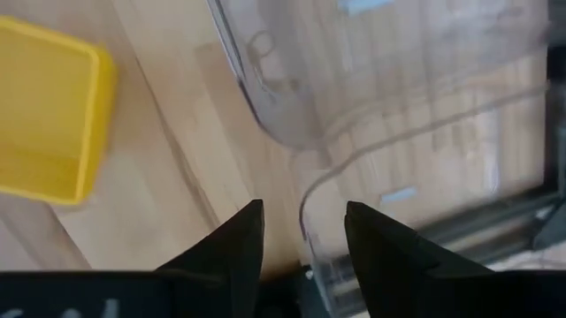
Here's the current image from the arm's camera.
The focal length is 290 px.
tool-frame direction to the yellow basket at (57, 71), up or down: Up.
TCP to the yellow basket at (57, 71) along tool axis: 15 centimetres.
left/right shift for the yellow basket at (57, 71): Left: 20 centimetres.
